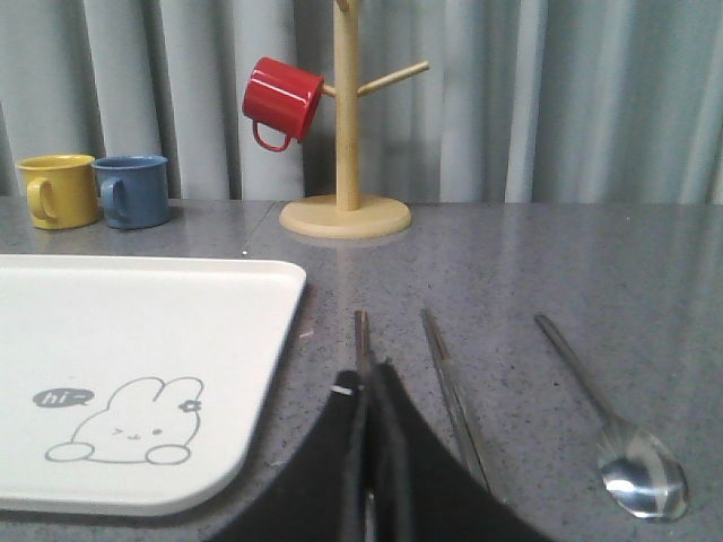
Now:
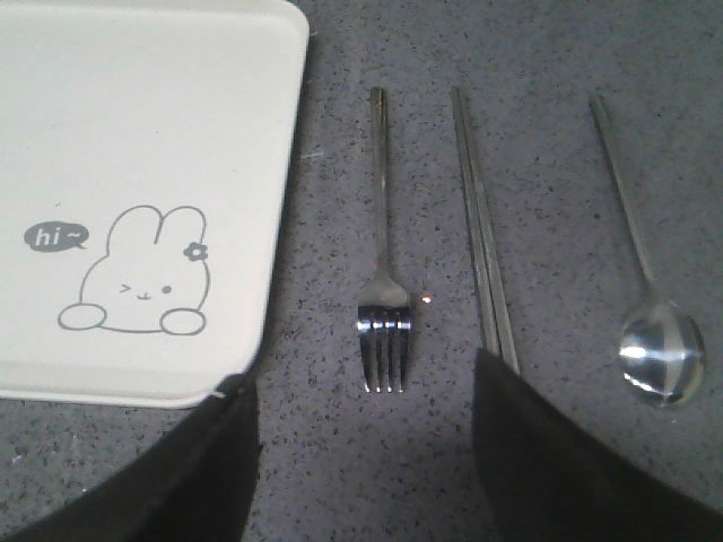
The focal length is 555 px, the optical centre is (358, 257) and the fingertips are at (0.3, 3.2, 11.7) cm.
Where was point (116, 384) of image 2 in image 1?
[90, 502]
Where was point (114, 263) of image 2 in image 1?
[112, 414]
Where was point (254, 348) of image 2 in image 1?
[235, 469]
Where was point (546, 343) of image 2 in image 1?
[527, 471]
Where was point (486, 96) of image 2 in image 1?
[449, 316]
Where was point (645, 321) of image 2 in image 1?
[622, 450]
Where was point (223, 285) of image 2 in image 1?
[211, 427]
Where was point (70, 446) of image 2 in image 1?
out of view
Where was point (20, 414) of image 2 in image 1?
out of view
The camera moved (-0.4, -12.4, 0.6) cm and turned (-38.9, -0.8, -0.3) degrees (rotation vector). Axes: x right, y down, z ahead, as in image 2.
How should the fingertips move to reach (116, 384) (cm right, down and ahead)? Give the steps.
Match in image 1: (90, 502)
Lens distortion: small
With the camera's turn undone = (90, 502) rotated by (38.9, 0.8, 0.3) degrees = (113, 106)
Disparity in y = 106 − 384 = -278 px
Pixels from centre = 106 − 257 = -151 px
Depth = (focal length × move down − pixels from centre × move ahead) ÷ disparity = (555 × (-12.4) − (-151) × 0.6) ÷ (-278) = (-6882 − (-90.6)) ÷ (-278) = -6791.4 ÷ (-278) = 24.4 cm
Right of the camera ≈ -10.5 cm
Down from the camera ≈ 5.5 cm
Offset = (right, down, depth) − fingertips = (-10.5, 5.5, 24.4) − (0.3, 3.2, 11.7) = (-10.8, 2.3, 12.7) cm
Is that point where the fingertips would close? no
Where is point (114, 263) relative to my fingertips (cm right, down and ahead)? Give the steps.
Match in image 1: (112, 414)
Lens distortion: small
With the camera's turn undone = (112, 414) rotated by (38.9, 0.8, 0.3) degrees = (110, 19)
Disparity in y = 19 − 263 = -244 px
Pixels from centre = 19 − 257 = -238 px
Depth = (focal length × move down − pixels from centre × move ahead) ÷ disparity = (555 × (-12.4) − (-238) × 0.6) ÷ (-244) = (-6882 − (-142.8)) ÷ (-244) = -6739.2 ÷ (-244) = 27.6 cm
Right of the camera = (x − centre x) × depth ÷ focal length = (114 − 358) × 27.6 ÷ 555 = -12.1 cm
Down from the camera = (y − centre y) × depth ÷ focal length = (263 − 257) × 27.6 ÷ 555 = 0.3 cm
Offset = (right, down, depth) − fingertips = (-12.1, 0.3, 27.6) − (0.3, 3.2, 11.7) = (-12.4, -2.9, 15.9) cm
Is that point where the fingertips would close? no
